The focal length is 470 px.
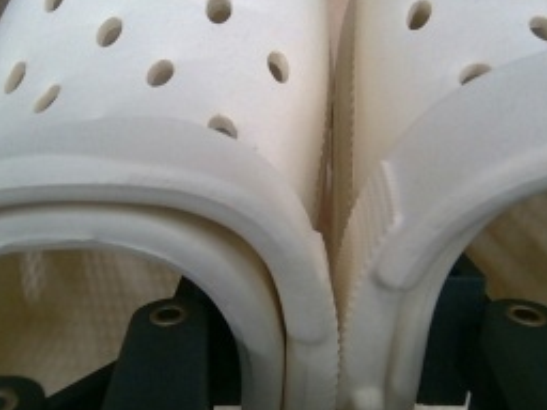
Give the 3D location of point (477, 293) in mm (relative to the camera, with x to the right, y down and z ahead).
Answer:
(33, 14, 74)

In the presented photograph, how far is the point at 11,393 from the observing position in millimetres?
58

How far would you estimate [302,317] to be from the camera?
0.224 feet

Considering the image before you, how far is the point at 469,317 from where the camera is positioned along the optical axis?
7.5 cm

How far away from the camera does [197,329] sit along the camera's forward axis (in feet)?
0.225

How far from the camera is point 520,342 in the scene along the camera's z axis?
0.064 metres

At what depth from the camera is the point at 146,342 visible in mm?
65

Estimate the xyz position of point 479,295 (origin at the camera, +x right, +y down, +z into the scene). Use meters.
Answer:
(0.033, 0.015, 0.074)

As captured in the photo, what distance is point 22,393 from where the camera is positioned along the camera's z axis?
0.058m

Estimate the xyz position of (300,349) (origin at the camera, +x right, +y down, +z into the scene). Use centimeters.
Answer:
(0.4, 2.2, 7.0)

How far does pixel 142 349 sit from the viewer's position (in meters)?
0.064

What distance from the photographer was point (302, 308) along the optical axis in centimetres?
6.8
